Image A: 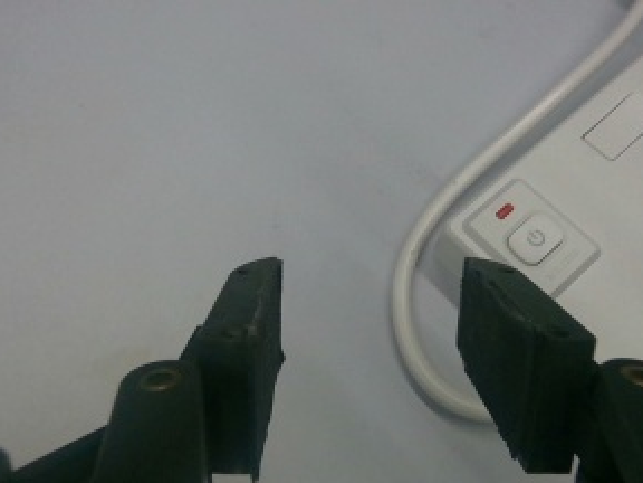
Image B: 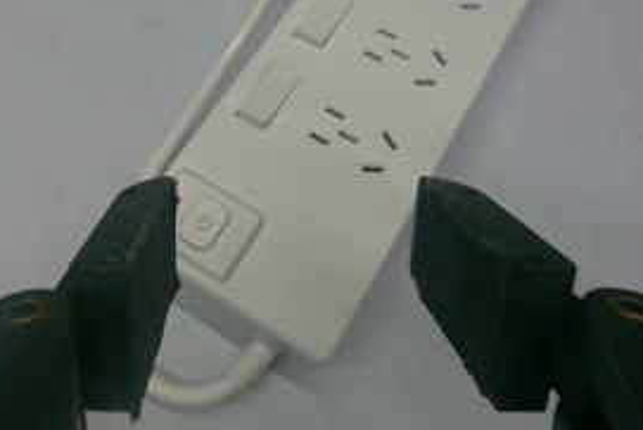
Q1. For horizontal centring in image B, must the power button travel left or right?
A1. Right

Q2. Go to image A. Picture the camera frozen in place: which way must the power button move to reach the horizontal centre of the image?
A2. Left

